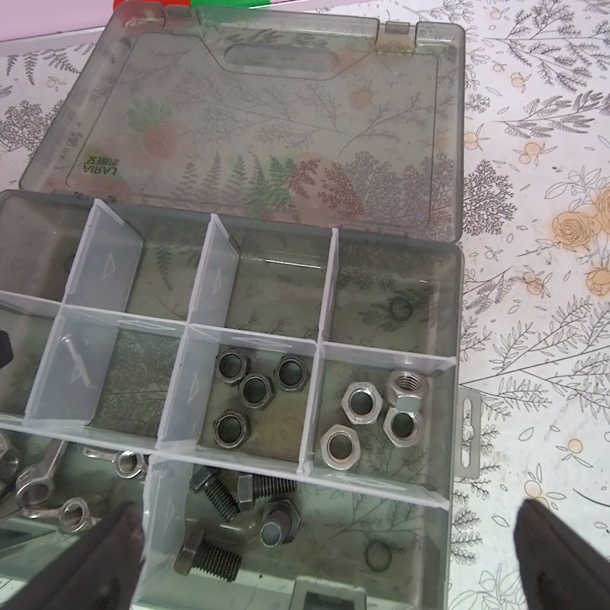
remaining fingertip advance to the lid seen at x=268, y=114, in inches? Just the number.
11.3
Before grasping the lid seen at x=268, y=114, what lateral and vertical alignment move is needed, in inches?
left: 2.1; up: 3.2
